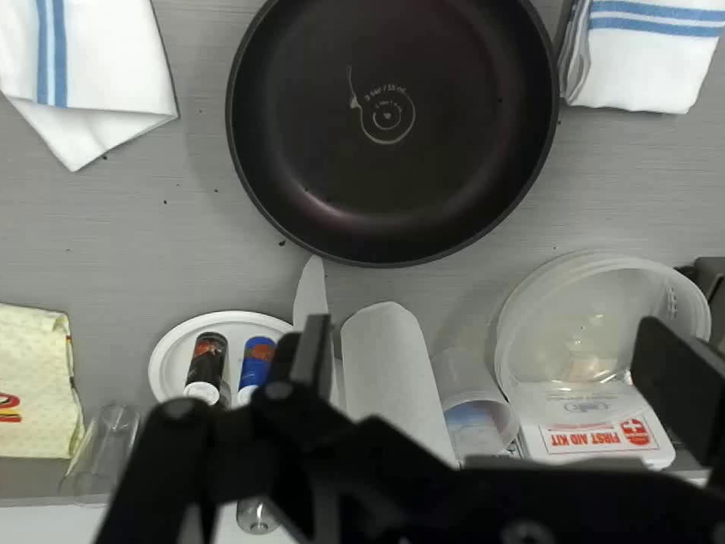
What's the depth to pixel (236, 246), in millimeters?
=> 640 mm
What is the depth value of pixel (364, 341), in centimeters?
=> 62.9 cm
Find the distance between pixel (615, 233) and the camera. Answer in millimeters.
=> 650 mm
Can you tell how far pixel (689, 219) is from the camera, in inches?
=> 25.4 in
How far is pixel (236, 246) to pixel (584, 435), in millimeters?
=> 495 mm
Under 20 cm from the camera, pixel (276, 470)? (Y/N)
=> Y
